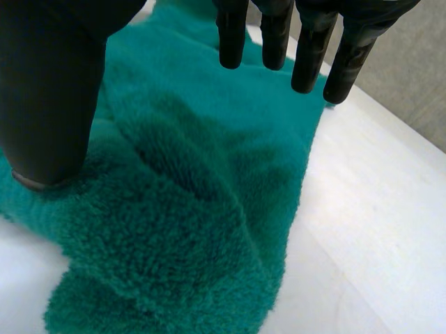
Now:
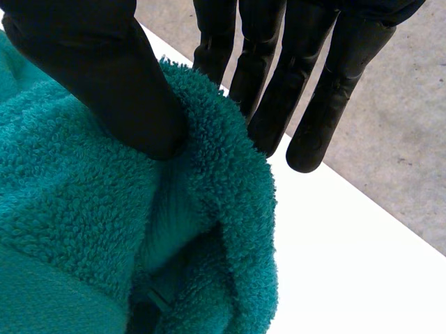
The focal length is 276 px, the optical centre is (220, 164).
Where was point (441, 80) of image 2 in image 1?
out of view
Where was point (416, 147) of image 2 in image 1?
out of view
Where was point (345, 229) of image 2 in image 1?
out of view
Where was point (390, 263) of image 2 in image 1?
out of view
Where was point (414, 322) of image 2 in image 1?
out of view
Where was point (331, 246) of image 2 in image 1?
out of view
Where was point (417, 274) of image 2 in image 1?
out of view
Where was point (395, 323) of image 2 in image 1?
out of view
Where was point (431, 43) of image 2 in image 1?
out of view
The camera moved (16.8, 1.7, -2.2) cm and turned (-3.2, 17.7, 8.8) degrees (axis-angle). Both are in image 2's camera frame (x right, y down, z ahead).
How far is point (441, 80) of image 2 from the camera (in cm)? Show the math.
In image 1: out of view, so can't triangulate
Depth by eye ≈ 50.6 cm
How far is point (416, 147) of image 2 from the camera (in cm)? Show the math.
In image 1: out of view, so can't triangulate
Depth by eye ≈ 55.3 cm
